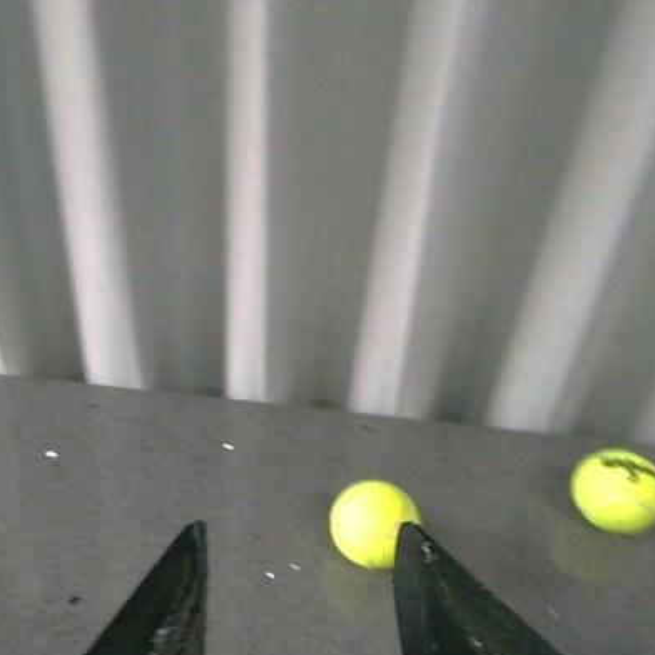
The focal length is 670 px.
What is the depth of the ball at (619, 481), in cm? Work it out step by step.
Real span ≈ 6.8 cm
Edge pixels: (619, 450), (619, 532)
Span in pixels = 532 − 450 = 82 px
Depth = focal length × real span / span in pixels = 670 × 6.8 / 82 = 55.6 cm
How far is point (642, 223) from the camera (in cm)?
54.8
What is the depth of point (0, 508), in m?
0.576
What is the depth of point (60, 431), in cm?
67.2
